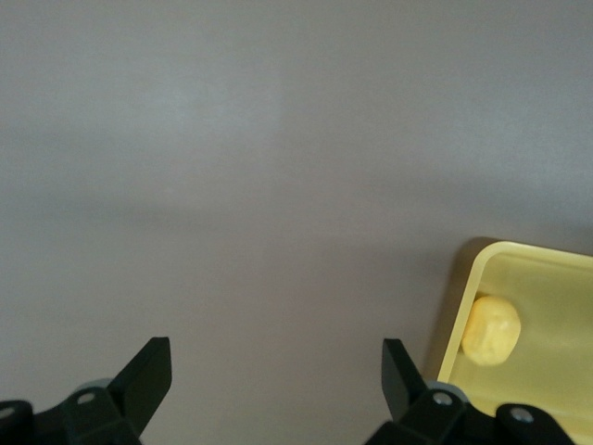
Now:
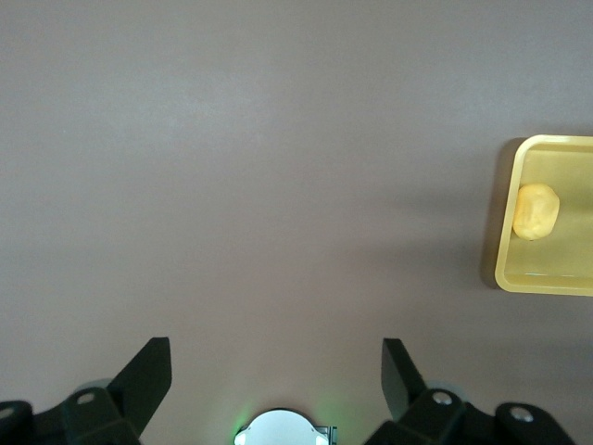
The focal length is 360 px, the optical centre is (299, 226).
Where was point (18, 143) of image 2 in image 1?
out of view
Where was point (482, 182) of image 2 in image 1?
[432, 282]
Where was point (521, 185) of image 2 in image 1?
[478, 295]
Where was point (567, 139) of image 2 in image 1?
[538, 249]
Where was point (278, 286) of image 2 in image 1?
[180, 362]
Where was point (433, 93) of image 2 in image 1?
[383, 169]
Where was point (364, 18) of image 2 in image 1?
[307, 67]
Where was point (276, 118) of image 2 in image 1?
[191, 172]
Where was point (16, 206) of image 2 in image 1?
out of view
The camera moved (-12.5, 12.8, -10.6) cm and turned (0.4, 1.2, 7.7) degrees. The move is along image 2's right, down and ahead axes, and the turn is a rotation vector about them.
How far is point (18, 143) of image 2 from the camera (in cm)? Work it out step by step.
In image 1: out of view, so can't triangulate
Estimated depth ≈ 61.2 cm
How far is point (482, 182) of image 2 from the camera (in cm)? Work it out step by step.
In image 1: (432, 282)
Lens distortion: small
Corrected for the turn = (432, 282) rotated by (-0.4, -1.2, -7.7) degrees = (430, 266)
Disparity in y = 266 − 182 = 84 px
Pixels from centre = 266 − 226 = 40 px
Depth = (focal length × move down − pixels from centre × move ahead) / disparity = (360 × 12.8 − 40 × (-10.6)) / 84 = (4608 − (-424)) / 84 = 5032 / 84 = 59.9 cm
